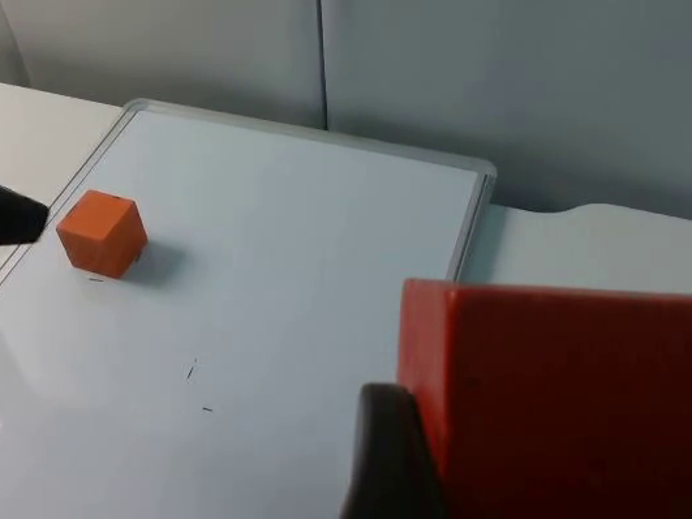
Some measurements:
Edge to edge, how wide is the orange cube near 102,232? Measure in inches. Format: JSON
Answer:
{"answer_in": 2.7}
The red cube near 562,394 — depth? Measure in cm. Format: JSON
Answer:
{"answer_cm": 9.7}
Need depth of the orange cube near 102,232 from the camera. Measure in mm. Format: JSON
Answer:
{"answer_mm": 660}
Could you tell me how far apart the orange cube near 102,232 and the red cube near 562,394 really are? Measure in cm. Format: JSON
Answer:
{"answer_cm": 59.1}
